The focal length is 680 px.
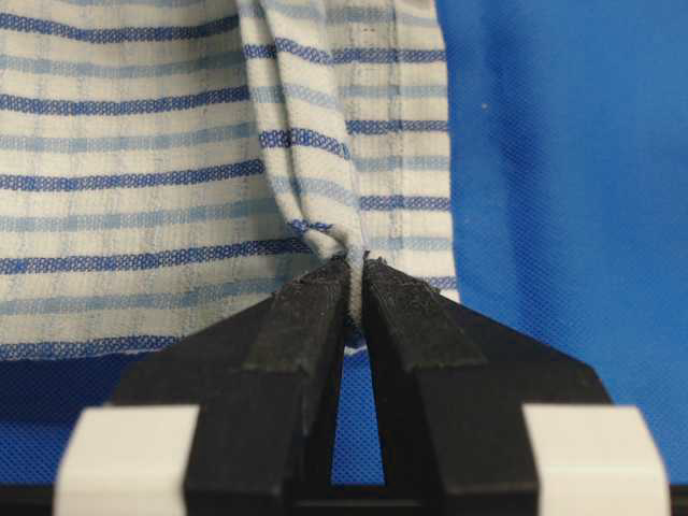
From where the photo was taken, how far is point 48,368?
0.665 ft

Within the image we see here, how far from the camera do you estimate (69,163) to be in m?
0.21

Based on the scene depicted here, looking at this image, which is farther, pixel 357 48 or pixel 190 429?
pixel 357 48

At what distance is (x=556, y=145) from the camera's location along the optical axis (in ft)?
0.75

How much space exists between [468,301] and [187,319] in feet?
0.28

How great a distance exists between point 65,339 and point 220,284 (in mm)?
47

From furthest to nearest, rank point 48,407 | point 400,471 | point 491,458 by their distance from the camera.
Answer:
1. point 48,407
2. point 400,471
3. point 491,458

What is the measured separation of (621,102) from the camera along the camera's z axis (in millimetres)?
234

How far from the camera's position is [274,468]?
74mm

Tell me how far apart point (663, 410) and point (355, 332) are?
111mm

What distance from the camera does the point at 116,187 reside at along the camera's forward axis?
21.1 centimetres

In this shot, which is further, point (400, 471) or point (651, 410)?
point (651, 410)

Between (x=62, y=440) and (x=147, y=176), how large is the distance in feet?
0.27

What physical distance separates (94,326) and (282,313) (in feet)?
0.34

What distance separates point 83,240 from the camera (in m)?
0.21

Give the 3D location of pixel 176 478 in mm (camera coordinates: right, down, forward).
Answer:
(-16, 23, 71)

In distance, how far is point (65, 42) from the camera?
0.22 m

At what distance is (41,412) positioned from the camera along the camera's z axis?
0.656 ft

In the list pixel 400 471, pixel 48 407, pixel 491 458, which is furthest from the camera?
pixel 48 407

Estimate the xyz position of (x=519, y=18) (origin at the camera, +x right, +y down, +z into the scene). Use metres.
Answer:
(0.066, -0.083, 0.241)

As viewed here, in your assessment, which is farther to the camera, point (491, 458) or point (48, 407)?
point (48, 407)

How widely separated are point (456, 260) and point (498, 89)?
0.205ft

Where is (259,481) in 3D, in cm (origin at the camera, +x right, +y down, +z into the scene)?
(-0.8, 2.4, 7.2)
